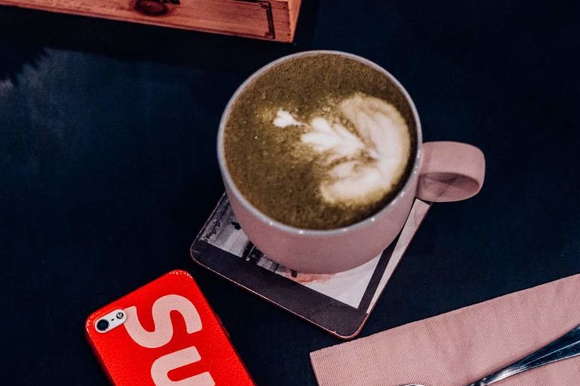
depth at the white ceramic cup at (364, 233) = 17.0 in
point (531, 214) depth estimate = 20.2 in
range to point (439, 270) = 19.9 in
depth to point (88, 98) = 21.3 in
measured distance the white ceramic cup at (364, 233) to point (88, 98) = 8.0 in
point (439, 270)–point (531, 214) distance = 2.4 in
